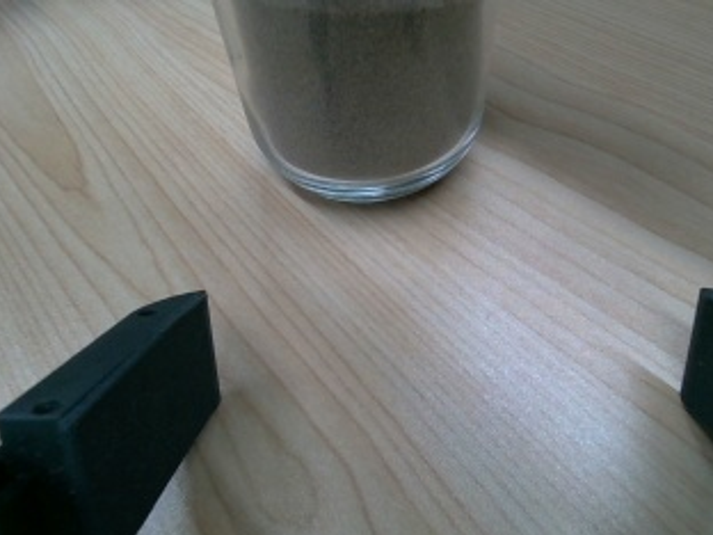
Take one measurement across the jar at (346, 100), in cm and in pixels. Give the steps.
Real span ≈ 7.0 cm
Endpoints: (243, 100), (483, 100)
Span in pixels = 483 - 243 = 240 px
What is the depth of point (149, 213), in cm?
14.9
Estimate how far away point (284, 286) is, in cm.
13.4
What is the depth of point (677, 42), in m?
0.22
